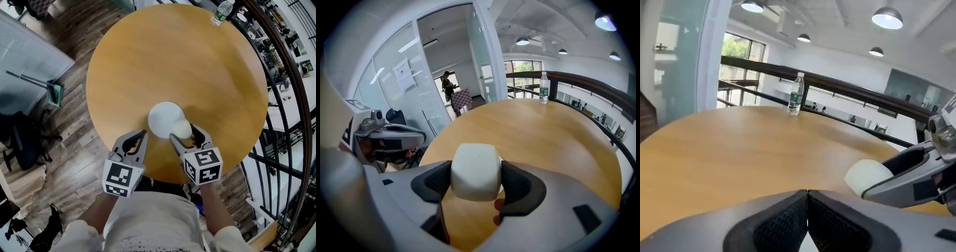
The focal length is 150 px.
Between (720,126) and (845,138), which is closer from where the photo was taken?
(720,126)

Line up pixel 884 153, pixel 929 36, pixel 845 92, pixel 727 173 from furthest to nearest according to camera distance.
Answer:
pixel 929 36 → pixel 845 92 → pixel 884 153 → pixel 727 173

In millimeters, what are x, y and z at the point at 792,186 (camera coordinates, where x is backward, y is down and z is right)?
(-320, 139, -14)

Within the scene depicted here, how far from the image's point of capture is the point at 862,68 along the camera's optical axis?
5.301m

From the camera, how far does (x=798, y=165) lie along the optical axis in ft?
1.302

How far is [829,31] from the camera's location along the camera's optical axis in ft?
16.982

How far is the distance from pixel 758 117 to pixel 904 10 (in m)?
5.262

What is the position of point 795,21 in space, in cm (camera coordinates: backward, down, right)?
(-384.2, -317.3, -12.1)

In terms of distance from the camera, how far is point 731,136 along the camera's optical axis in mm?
457

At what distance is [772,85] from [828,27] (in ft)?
10.926

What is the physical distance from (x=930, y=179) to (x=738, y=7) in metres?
5.133

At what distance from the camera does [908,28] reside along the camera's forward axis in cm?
377.5

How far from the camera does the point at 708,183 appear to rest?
0.893 ft

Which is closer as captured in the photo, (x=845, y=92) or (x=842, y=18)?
(x=845, y=92)

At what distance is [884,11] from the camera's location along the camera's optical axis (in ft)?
5.288

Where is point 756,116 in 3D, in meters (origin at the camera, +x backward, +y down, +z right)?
(-0.658, -0.044, -0.191)

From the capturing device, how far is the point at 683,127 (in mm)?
427

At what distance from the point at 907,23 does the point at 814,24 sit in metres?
3.576

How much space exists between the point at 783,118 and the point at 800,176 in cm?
38.9

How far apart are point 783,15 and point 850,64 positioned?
10.843ft

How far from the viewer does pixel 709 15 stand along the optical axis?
763 mm

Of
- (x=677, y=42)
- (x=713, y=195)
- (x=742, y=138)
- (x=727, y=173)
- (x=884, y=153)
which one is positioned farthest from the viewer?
(x=677, y=42)

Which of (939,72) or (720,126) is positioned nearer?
(720,126)
